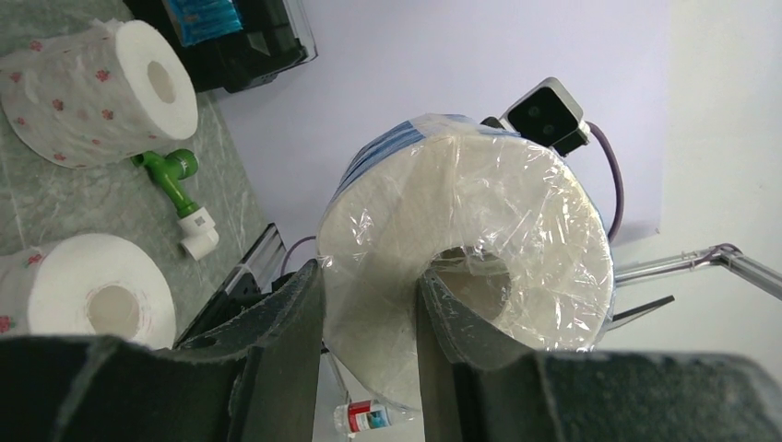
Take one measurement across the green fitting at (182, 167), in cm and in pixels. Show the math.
Actual span ~ 6.2 cm
Edges: (160, 187), (195, 157)
Span in pixels = sqrt((195 - 160)**2 + (187 - 157)**2) = 46 px
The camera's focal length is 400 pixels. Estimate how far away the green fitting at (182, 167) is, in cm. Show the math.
Distance from the camera = focal length * actual span / span in pixels = 400 * 6.2 / 46 = 53.9 cm
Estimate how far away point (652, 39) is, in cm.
75.3
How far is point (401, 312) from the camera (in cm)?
14.0
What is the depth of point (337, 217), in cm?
12.9
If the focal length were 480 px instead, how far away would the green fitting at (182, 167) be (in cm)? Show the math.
Distance from the camera = focal length * actual span / span in pixels = 480 * 6.2 / 46 = 64.7 cm
